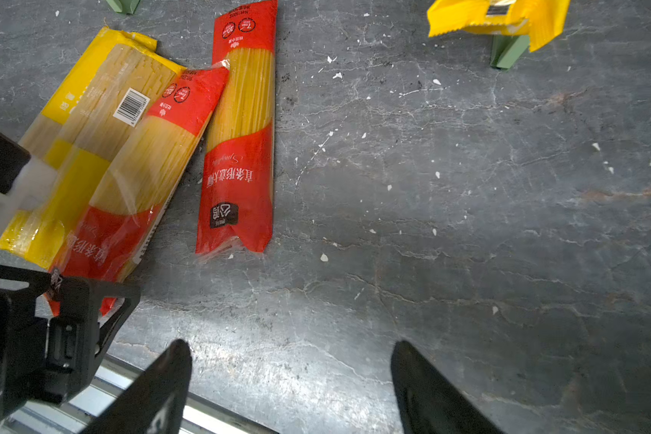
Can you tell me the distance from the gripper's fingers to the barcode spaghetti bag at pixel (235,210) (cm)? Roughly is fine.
Approximately 17 cm.
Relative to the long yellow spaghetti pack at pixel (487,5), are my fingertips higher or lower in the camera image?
Lower.
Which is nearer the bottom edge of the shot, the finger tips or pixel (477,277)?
The finger tips.
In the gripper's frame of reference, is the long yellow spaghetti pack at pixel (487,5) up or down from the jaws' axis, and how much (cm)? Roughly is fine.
12 cm up.
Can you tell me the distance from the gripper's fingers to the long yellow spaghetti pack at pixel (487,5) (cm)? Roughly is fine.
Approximately 19 cm.
